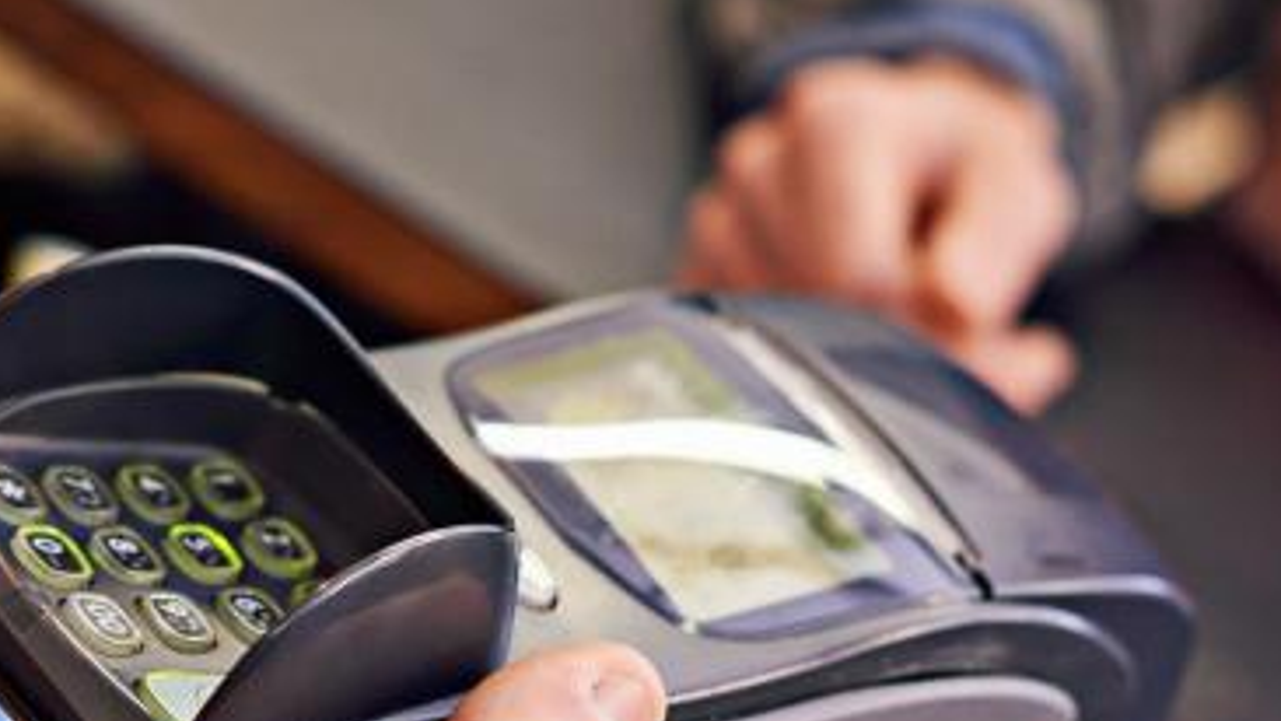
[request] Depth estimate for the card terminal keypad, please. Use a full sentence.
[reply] The estimated depth of the card terminal keypad from the camera is 633 mm.
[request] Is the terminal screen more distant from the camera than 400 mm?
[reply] yes
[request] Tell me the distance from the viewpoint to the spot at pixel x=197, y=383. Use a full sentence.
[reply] The distance from the camera to the spot at pixel x=197, y=383 is 652 mm.
